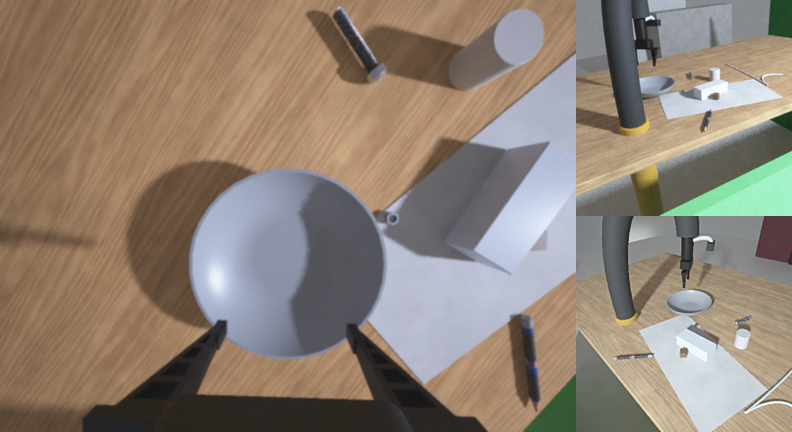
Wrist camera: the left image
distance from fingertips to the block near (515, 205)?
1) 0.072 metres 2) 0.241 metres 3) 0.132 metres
2) 0.241 metres
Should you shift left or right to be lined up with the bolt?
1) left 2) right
2) right
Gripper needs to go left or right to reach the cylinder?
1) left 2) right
2) right
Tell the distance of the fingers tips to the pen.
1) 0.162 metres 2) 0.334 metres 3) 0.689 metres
2) 0.334 metres
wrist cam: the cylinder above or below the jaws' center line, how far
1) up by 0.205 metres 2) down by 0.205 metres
1) up by 0.205 metres
